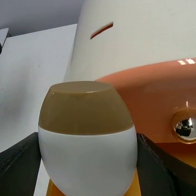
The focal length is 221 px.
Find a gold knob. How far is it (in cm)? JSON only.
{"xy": [187, 127], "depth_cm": 14.2}
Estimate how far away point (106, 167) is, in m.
0.121
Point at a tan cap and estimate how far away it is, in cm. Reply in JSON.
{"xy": [86, 112], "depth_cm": 11.3}
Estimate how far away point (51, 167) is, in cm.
12.8
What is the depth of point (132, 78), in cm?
13.2
